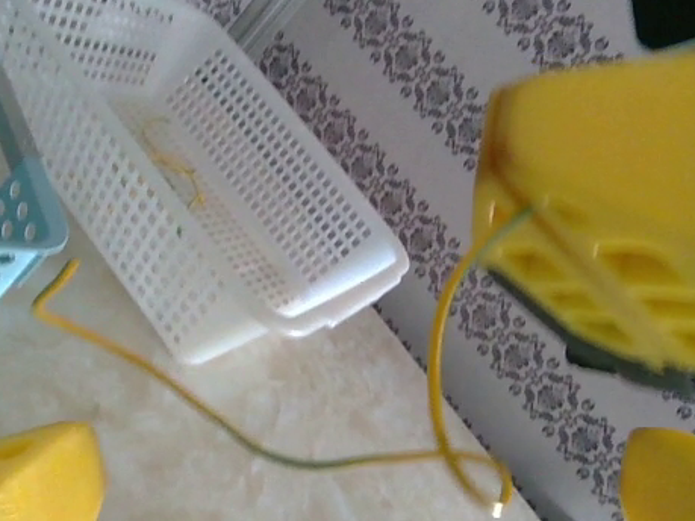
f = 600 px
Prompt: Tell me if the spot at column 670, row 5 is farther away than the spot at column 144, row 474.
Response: no

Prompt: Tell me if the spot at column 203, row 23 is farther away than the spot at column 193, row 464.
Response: yes

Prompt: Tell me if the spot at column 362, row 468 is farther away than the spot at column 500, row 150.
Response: yes

